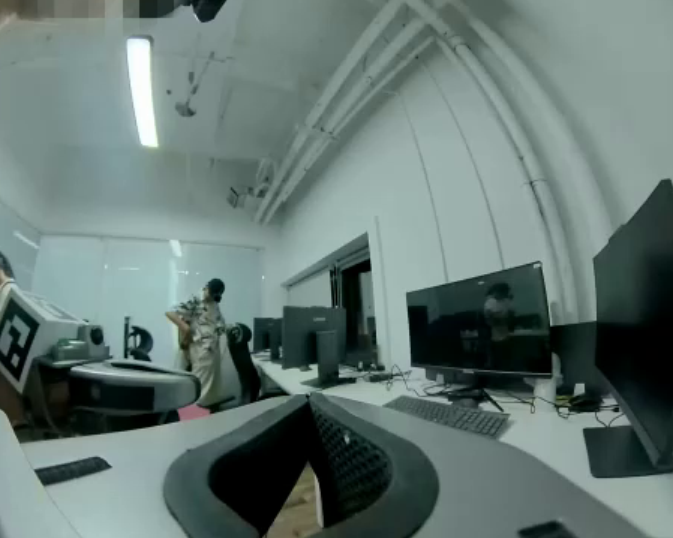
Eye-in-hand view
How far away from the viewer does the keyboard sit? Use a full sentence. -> Measured from the camera, the keyboard is 58 cm away.
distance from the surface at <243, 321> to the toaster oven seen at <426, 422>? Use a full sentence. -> This image doesn't seem to have a toaster oven in it.
